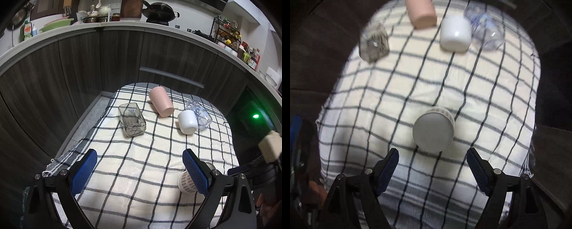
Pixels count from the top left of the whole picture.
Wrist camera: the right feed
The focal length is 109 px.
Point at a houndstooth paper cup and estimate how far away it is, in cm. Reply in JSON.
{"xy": [434, 130], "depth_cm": 13.1}
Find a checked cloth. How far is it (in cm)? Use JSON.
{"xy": [396, 98], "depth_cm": 22.4}
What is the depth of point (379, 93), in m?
0.226
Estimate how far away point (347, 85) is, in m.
0.227
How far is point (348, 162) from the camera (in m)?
0.216
